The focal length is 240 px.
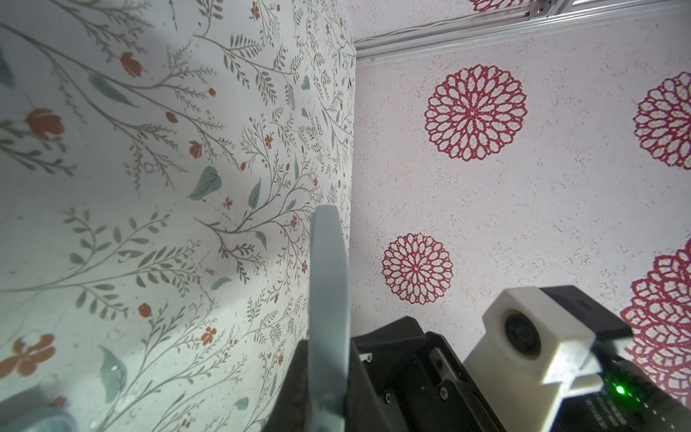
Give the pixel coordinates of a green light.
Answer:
[620, 390]

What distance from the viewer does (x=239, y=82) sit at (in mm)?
219

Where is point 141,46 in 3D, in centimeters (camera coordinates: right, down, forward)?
(-10.7, -9.2, 14.2)

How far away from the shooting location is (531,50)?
0.533 metres

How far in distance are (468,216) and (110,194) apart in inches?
25.33

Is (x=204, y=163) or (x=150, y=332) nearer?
(x=150, y=332)

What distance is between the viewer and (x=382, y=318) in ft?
2.151

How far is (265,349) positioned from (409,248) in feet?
1.510

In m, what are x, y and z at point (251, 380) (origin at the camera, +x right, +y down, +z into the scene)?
(-0.076, 0.163, 0.253)

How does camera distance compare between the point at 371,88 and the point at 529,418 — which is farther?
the point at 371,88

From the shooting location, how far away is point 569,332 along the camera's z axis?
10.3 cm

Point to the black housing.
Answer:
(635, 408)

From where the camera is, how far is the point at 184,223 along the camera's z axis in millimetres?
173

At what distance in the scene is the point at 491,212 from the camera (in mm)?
563

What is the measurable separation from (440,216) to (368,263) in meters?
0.219

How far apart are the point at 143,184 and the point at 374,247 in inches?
22.80

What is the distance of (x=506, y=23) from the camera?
531mm

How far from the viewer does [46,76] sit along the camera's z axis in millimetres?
106

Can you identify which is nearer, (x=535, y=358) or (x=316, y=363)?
(x=316, y=363)

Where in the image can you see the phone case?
[328, 269]
